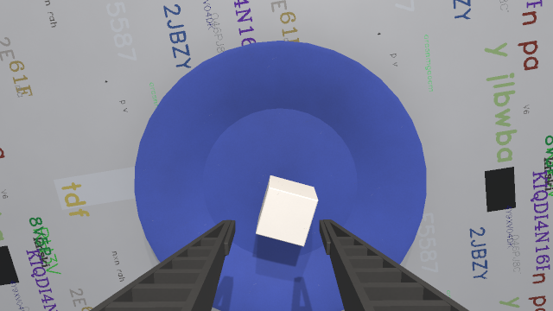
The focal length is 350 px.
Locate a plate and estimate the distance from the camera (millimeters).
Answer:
(289, 137), 219 millimeters

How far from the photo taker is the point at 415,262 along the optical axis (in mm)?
237

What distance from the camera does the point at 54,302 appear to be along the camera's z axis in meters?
0.246

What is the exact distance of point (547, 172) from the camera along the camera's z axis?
0.224 m

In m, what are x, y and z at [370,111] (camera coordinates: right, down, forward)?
(0.055, -0.026, 0.205)

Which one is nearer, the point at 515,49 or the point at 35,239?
the point at 515,49

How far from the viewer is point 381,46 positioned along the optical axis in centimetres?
21.2

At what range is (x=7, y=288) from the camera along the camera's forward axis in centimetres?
24.5

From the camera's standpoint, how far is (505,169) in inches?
8.83

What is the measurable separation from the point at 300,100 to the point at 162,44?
0.090 meters

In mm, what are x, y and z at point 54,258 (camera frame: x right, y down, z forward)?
(-152, 71, 240)

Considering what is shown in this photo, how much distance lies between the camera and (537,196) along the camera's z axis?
22.7cm

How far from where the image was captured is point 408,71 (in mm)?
214

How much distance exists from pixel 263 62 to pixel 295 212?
8.7 centimetres

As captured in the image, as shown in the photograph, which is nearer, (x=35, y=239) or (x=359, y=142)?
(x=359, y=142)

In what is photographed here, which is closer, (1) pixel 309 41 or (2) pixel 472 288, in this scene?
(1) pixel 309 41

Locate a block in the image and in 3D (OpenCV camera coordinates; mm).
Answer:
[287,211], at (6, 31, 197)

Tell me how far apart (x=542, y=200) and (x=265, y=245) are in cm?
18.2

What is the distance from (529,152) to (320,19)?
0.512ft
